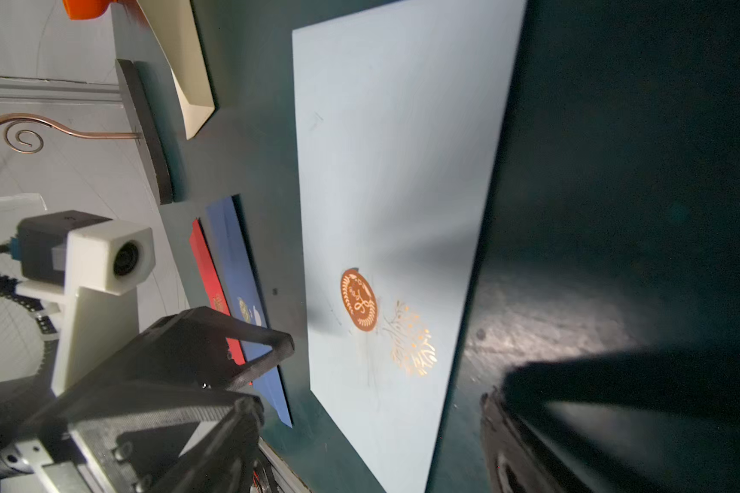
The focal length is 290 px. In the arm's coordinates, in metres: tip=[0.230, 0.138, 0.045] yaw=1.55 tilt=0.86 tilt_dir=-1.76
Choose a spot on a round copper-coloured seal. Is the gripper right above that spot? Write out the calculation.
Round copper-coloured seal: at (357, 292)
Going straight down, the gripper lands at: (435, 362)
Offset right in the picture ≈ -0.049 m
Offset up in the picture ≈ 0.012 m
Picture right, in the arm's axes = (cos(yaw), sin(yaw)) = (cos(1.55), sin(1.55)) = (0.021, 1.000)
Picture up, in the arm's axes = (-sin(yaw), cos(yaw)) = (-1.000, 0.021)
Move = offset right × picture right + offset up × picture up = -0.049 × (0.021, 1.000) + 0.012 × (-1.000, 0.021) = (-0.013, -0.049) m
Goal = tip + move = (0.230, 0.138) + (-0.013, -0.049) = (0.217, 0.089) m
Distance to move = √((-0.013)² + (-0.049)²) = 0.051 m
Lined up (within 0.02 m)? 0.051 ≥ 0.02, so no
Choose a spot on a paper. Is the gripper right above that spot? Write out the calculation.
Paper: at (403, 70)
Going straight down, the gripper lands at: (435, 362)
Offset right in the picture ≈ -0.022 m
Offset up in the picture ≈ 0.102 m
Picture right, in the arm's axes = (cos(yaw), sin(yaw)) = (cos(1.55), sin(1.55)) = (0.021, 1.000)
Picture up, in the arm's axes = (-sin(yaw), cos(yaw)) = (-1.000, 0.021)
Move = offset right × picture right + offset up × picture up = -0.022 × (0.021, 1.000) + 0.102 × (-1.000, 0.021) = (-0.102, -0.020) m
Goal = tip + move = (0.230, 0.138) + (-0.102, -0.020) = (0.128, 0.118) m
Distance to move = √((-0.102)² + (-0.020)²) = 0.104 m
Lined up (within 0.02 m)? 0.104 ≥ 0.02, so no
